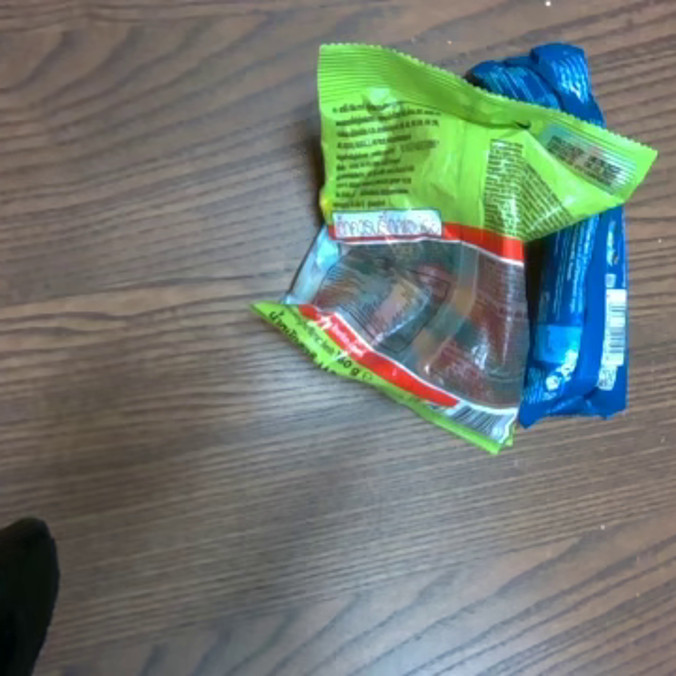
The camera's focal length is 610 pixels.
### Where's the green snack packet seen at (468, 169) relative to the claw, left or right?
right

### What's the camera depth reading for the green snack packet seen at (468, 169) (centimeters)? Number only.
24.6

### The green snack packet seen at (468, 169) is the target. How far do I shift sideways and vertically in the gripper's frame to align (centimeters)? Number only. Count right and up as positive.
4.0, 2.6

